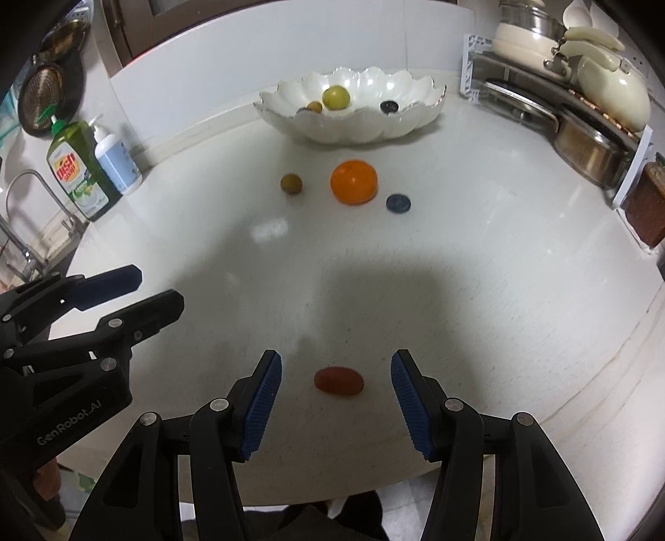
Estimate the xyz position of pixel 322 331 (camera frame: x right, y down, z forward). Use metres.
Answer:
(-0.010, 0.031, 0.177)

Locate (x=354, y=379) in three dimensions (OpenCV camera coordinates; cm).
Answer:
(1.1, 5.5, 14.6)

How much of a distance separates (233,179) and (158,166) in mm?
284

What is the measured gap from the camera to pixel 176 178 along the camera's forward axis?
34.3 cm

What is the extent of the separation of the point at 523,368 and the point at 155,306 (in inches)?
9.17

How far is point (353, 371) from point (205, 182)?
32.4 centimetres

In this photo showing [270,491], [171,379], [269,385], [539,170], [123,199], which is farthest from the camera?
[123,199]

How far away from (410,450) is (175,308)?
0.159 meters

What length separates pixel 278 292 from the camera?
19.8cm

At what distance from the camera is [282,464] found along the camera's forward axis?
0.131 m

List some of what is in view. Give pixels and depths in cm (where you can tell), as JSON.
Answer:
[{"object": "kettle", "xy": [612, 89]}, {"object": "pump bottle", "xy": [116, 160]}, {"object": "faucet", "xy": [28, 257]}, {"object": "white scalloped bowl", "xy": [353, 125], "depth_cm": 24.2}, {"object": "yellow-green fruit", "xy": [336, 97], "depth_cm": 34.5}, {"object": "small red tomato", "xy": [339, 380], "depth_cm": 14.6}]

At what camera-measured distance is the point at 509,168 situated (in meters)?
0.259

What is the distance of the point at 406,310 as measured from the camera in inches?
6.97

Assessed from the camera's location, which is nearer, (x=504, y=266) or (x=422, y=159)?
(x=504, y=266)

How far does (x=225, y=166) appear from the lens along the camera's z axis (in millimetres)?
325

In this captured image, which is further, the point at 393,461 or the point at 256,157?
the point at 256,157

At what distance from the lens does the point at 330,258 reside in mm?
209

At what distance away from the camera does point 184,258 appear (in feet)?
0.771
